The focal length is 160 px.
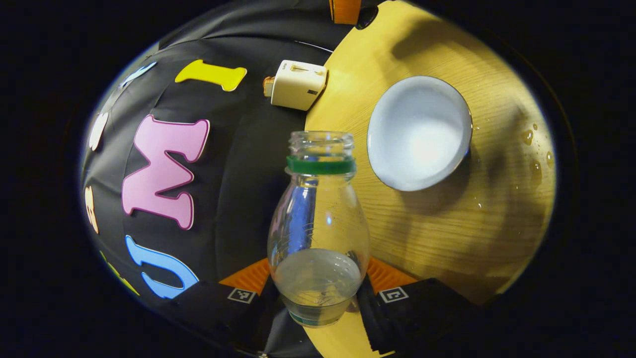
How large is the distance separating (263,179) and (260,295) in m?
0.389

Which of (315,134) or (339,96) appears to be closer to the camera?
(315,134)

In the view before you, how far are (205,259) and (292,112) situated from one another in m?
0.597

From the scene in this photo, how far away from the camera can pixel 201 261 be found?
30.0 centimetres

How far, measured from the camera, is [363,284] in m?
0.077

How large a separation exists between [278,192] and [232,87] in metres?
0.436

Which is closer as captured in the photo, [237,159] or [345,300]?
[345,300]

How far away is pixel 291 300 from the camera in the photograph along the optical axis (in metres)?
0.073

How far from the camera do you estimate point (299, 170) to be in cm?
7.6

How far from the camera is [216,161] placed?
36.7 centimetres

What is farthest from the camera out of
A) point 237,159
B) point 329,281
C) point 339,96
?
point 237,159

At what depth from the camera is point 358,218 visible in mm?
82

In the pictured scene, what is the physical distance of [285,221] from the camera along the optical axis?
0.078 m

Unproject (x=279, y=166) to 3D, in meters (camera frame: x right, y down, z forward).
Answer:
(-0.110, -0.051, 0.453)

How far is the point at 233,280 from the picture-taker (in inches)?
2.86

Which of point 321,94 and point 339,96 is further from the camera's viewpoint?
point 321,94

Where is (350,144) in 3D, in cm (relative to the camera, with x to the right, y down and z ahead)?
(1.6, -2.1, 7.7)

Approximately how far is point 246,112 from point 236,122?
0.183 ft

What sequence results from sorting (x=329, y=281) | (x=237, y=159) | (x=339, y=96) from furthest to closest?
(x=237, y=159)
(x=339, y=96)
(x=329, y=281)

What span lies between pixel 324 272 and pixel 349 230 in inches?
1.18

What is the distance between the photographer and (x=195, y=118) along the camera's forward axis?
1.101 ft

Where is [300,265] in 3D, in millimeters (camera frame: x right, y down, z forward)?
(-9, 51, 74)

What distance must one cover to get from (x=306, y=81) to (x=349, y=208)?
391 mm
